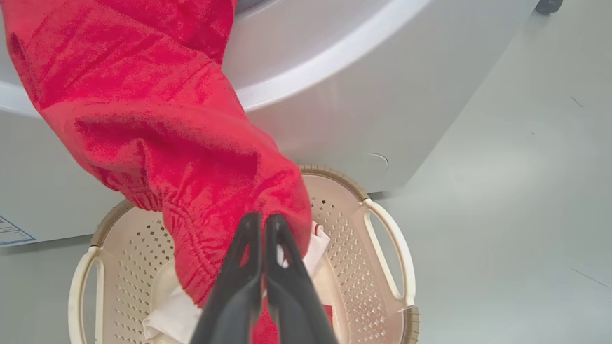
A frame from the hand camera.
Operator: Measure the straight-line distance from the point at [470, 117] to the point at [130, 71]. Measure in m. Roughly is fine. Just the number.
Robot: 0.69
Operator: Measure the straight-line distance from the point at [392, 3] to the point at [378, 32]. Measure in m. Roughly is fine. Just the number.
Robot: 0.02
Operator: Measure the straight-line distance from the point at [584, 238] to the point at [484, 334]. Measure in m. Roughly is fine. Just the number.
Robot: 0.32
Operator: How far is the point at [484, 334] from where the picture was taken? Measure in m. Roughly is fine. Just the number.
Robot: 0.48
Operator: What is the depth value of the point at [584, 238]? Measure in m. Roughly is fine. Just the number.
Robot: 0.66
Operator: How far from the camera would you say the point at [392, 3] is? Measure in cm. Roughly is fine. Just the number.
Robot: 23
